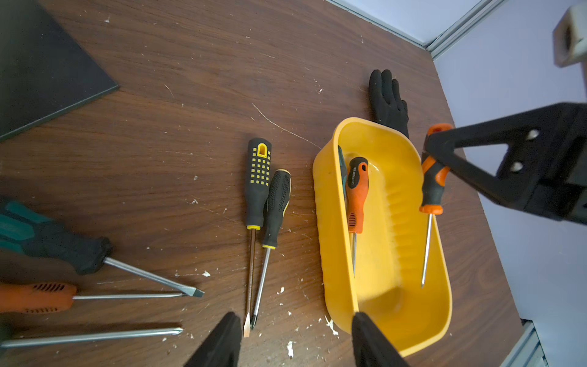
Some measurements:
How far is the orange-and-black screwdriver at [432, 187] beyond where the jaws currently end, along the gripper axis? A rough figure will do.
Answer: around 5 inches
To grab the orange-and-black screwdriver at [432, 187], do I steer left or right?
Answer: right
